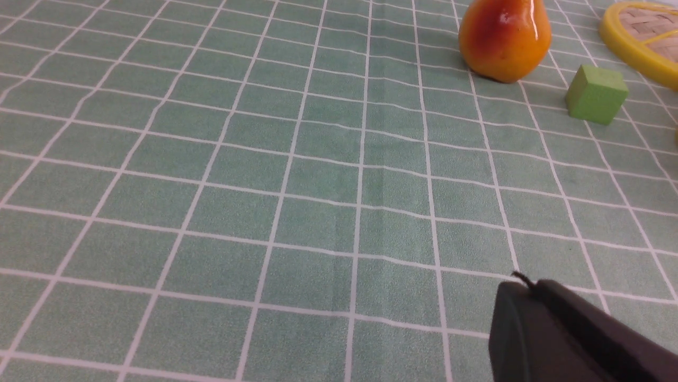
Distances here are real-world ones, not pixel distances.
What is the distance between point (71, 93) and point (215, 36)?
0.13m

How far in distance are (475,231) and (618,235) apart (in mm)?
102

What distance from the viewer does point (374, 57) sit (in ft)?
1.44

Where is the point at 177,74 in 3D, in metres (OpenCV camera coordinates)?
(-0.127, -0.094, 0.368)

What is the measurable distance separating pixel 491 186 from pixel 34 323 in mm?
277

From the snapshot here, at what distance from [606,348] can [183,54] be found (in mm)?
379

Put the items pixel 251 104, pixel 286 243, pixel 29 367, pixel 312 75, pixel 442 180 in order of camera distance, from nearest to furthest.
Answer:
pixel 29 367
pixel 286 243
pixel 442 180
pixel 251 104
pixel 312 75

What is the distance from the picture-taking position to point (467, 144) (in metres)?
0.36

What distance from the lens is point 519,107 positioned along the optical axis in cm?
41.6

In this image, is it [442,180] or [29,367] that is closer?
[29,367]

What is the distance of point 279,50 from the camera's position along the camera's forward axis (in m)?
0.42

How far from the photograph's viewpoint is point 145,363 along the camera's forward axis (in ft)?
0.69

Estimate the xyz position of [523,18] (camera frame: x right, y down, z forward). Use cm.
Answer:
(15.0, -14.7, 39.8)

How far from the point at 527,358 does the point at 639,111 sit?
448 mm

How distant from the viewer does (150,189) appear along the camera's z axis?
28.1 cm

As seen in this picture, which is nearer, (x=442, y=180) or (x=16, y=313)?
(x=16, y=313)

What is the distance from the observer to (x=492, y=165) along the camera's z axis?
1.153 ft

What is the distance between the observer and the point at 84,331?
0.705 feet

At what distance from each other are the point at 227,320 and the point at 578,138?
0.32 meters

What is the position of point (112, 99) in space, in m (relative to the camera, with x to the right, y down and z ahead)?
(-0.159, -0.068, 0.334)

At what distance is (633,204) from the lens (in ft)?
1.13

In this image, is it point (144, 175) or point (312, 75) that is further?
point (312, 75)

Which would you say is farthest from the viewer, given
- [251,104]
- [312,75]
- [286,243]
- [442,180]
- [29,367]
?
[312,75]
